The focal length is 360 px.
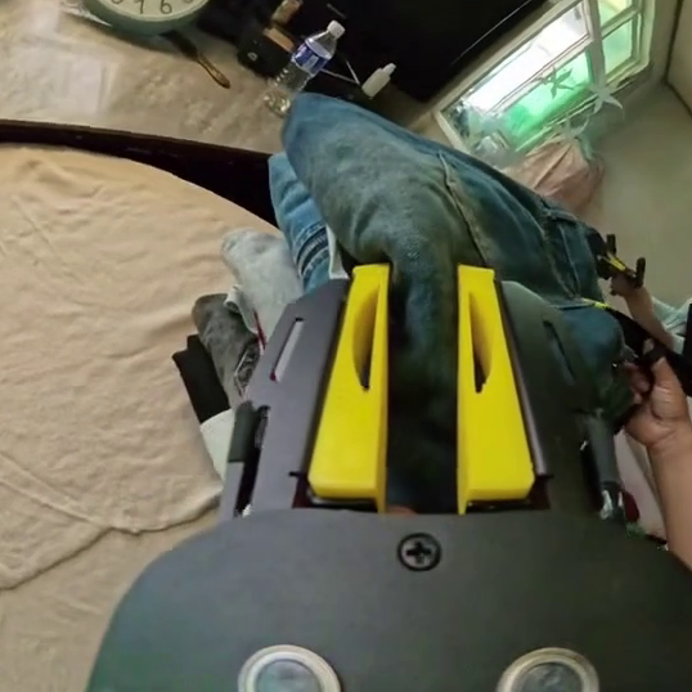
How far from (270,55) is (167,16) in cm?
26.2

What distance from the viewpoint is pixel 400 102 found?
3.033ft

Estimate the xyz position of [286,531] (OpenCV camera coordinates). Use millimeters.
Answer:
(-11, 31, 58)

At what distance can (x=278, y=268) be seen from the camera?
0.267 m

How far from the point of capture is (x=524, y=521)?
0.052 meters

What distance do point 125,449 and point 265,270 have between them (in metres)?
0.250

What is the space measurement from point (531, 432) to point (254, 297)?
24.2 centimetres

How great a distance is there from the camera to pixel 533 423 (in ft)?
0.232

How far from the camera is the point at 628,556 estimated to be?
0.043 meters

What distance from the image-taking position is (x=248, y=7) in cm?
62.0

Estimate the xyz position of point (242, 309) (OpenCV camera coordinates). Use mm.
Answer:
(-100, -32, 344)

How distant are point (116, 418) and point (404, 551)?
391 millimetres

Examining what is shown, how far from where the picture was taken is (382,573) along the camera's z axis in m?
0.051

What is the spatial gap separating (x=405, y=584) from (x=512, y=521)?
0.020 meters

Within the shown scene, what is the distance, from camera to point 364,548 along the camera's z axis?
54mm

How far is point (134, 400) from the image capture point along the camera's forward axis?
369 mm

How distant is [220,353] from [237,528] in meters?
0.296

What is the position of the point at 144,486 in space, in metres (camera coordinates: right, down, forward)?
(-0.211, 0.150, 0.342)
